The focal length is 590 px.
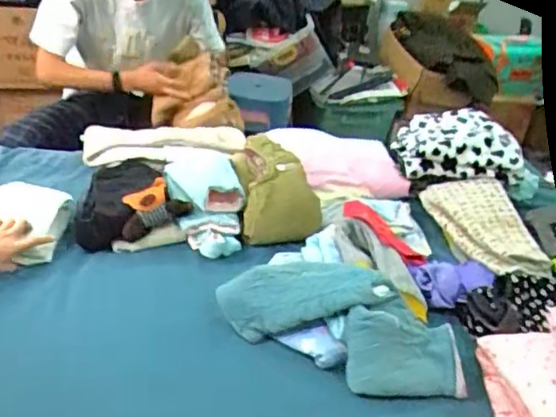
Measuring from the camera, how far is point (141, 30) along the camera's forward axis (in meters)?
1.76

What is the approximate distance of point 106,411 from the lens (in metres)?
1.08

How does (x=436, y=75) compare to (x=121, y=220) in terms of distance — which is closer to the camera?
(x=121, y=220)

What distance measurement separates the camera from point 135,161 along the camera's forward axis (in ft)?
4.55

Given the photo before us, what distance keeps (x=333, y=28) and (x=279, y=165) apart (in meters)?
1.35

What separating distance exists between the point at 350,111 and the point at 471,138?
110.5 centimetres

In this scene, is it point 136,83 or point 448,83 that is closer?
point 136,83

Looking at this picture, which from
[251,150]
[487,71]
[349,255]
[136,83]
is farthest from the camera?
[487,71]

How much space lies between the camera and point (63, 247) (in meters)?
1.23

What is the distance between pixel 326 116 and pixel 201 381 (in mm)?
1687

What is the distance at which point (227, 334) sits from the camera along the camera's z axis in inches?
42.69

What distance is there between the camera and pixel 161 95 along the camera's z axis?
1688 millimetres

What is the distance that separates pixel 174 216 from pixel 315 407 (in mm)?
491

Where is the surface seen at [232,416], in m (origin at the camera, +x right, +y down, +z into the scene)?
(-0.079, 0.364, 1.036)

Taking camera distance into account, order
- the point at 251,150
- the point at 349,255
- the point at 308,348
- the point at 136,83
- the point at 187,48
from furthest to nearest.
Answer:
the point at 187,48, the point at 136,83, the point at 251,150, the point at 349,255, the point at 308,348

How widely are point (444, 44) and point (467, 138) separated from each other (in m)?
1.06

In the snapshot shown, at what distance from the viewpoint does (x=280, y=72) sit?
2.46 metres

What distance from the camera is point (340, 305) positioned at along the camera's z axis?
39.22 inches

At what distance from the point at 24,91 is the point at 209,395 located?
1.51m

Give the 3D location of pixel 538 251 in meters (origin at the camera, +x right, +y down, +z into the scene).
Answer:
(0.564, 0.094, 1.281)

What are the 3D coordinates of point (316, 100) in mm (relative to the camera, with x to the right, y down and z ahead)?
(165, -460, 2529)

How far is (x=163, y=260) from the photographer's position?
1243 mm

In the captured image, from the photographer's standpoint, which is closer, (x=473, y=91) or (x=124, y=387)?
(x=124, y=387)
